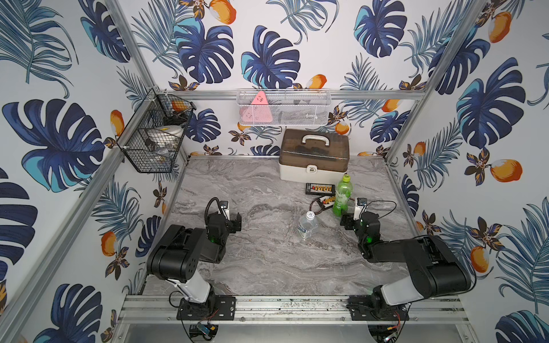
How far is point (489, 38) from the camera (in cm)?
68.6
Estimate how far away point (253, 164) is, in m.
1.210
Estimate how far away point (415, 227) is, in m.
1.016
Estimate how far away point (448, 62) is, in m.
0.833
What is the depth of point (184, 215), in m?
1.009
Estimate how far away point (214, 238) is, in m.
0.750
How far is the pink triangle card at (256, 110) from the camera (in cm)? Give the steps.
True size ≈ 11.5 cm
Opposite edges: (255, 96), (257, 124)
Size in pixels = √((257 - 255)² + (124 - 96)²) = 28 px
Focal length ≈ 210 px
Depth = focal length · true size / size in pixels = 210 · 11.5 / 28 = 86.2 cm
